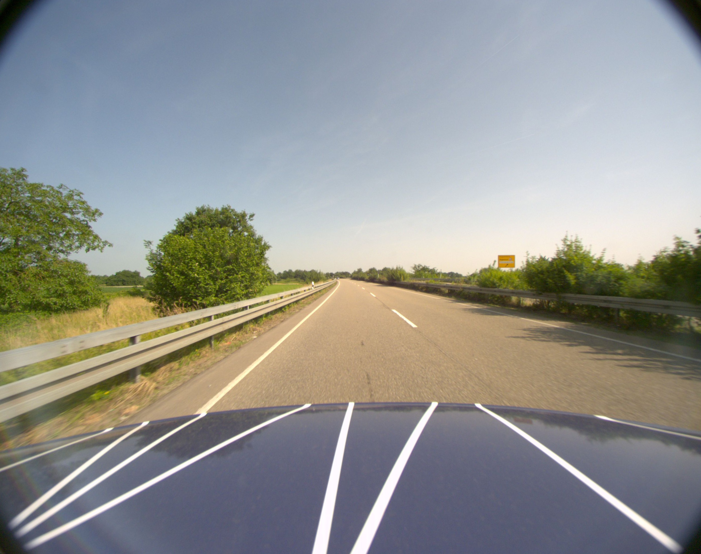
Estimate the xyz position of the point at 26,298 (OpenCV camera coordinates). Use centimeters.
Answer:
(-2388, 139, 1807)

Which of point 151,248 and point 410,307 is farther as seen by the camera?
point 410,307

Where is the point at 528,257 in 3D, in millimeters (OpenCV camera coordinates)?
(6904, -851, 9632)

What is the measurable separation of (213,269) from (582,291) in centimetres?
1284

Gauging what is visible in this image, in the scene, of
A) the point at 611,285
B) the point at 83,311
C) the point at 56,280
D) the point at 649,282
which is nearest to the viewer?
the point at 649,282

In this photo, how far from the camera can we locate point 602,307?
6.98m

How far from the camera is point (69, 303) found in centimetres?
2193

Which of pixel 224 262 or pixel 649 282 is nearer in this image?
pixel 649 282

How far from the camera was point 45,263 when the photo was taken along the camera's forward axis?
19.8m

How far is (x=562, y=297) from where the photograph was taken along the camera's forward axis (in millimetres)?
8156

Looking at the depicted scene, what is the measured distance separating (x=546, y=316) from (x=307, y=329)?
8636 millimetres

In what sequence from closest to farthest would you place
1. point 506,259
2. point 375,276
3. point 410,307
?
point 410,307
point 506,259
point 375,276

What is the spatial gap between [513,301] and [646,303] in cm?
568

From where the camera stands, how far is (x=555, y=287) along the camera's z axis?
8.21m

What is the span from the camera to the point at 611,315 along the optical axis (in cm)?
729

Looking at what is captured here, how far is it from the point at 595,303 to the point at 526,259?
282 centimetres

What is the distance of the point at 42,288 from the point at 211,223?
70.8 feet

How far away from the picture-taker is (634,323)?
617 cm

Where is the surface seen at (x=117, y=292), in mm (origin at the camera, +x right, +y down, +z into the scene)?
(-40073, 2156, 42153)

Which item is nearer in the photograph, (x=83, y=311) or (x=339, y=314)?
(x=339, y=314)

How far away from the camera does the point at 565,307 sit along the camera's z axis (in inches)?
319

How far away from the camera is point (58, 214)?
2003 cm

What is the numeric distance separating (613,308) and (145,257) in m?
16.5
